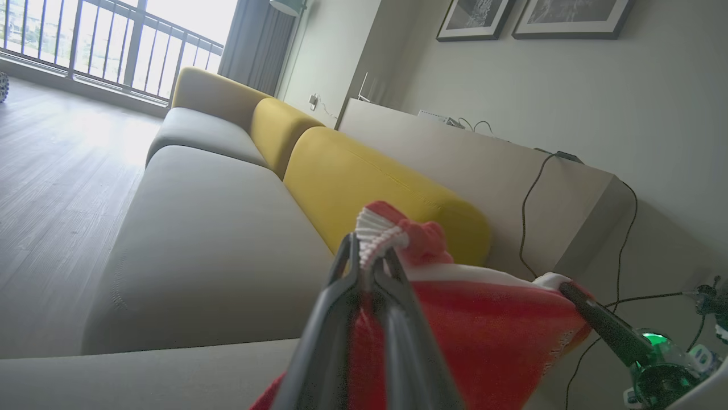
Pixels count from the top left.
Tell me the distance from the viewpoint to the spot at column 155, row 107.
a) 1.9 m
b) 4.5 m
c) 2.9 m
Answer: c
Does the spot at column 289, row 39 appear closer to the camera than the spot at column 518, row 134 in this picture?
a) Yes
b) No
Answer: b
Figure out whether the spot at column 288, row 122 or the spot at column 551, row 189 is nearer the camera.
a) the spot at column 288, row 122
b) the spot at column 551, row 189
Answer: b
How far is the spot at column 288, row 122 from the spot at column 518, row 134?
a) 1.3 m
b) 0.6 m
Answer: a
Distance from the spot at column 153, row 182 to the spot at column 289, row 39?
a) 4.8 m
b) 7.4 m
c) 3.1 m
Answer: c
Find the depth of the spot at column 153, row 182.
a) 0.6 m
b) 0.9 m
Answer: b
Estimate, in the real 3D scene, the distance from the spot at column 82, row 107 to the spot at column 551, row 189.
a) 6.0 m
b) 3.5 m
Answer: b
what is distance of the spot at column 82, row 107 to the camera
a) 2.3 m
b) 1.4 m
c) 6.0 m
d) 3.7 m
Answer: a
